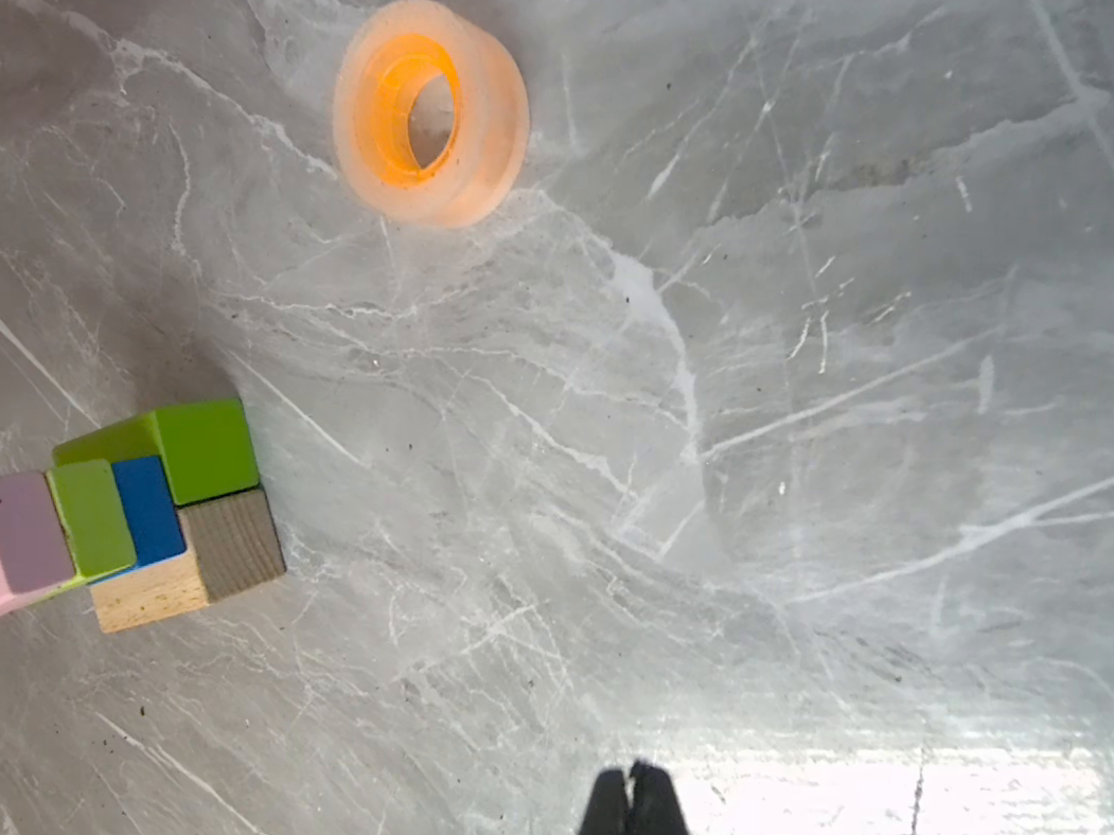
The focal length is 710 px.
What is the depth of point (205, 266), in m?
0.248
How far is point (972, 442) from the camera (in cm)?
15.3
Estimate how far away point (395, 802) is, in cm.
23.5
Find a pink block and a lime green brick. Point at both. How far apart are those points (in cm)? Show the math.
Pink block: at (9, 520), depth ≈ 18.3 cm
Lime green brick: at (86, 490), depth ≈ 19.9 cm
Offset in the image plane ≈ 0.9 cm
Depth offset = 19.9 - 18.3 = 1.6 cm
Distance = √(offset in the image plane² + depth offset²) = √(0.9² + 1.6²) = 1.8 cm
